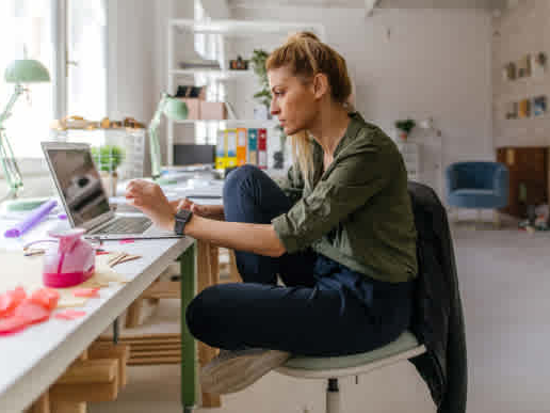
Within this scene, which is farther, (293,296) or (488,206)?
(488,206)

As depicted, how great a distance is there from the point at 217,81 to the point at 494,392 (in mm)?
4572

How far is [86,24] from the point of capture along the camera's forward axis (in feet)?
9.49

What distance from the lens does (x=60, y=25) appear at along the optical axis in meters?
2.52

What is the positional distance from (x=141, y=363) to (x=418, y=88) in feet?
21.1

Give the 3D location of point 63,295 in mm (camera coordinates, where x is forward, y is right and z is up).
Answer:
(655, -291, -122)

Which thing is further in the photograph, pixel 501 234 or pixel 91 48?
pixel 501 234

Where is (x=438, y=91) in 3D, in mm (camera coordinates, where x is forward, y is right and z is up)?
(7091, 2555, 1796)

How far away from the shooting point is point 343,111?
1.16 metres

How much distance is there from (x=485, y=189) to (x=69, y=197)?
588 cm

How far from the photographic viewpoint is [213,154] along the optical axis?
12.3ft

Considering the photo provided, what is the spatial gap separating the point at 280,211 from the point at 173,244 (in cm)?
37

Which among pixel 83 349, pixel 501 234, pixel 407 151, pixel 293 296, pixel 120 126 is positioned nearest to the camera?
pixel 83 349

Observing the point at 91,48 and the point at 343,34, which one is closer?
the point at 91,48

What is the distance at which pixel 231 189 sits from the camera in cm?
127

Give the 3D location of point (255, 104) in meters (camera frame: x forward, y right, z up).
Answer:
(6.23, -0.26, 1.37)

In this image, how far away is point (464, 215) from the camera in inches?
276

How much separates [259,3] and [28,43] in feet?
17.4

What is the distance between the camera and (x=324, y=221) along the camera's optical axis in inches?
36.9

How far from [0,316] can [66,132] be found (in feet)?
7.31

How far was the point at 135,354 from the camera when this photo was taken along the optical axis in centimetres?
181

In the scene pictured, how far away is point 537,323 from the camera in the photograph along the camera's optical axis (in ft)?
7.78

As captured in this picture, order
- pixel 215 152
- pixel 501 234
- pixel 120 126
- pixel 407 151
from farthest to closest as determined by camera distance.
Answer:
pixel 407 151 > pixel 501 234 > pixel 215 152 > pixel 120 126
